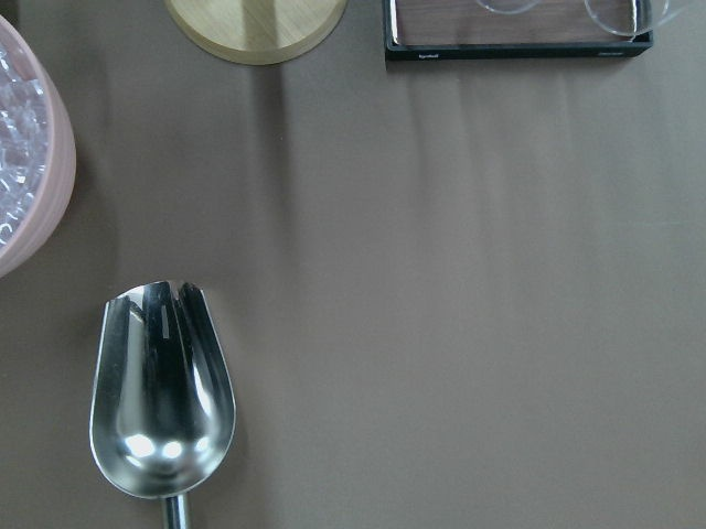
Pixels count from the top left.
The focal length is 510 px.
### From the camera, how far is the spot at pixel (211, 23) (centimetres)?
Around 39.1 cm.

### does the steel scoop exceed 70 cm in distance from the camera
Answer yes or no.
no

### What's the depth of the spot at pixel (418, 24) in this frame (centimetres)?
40.6 cm or so.

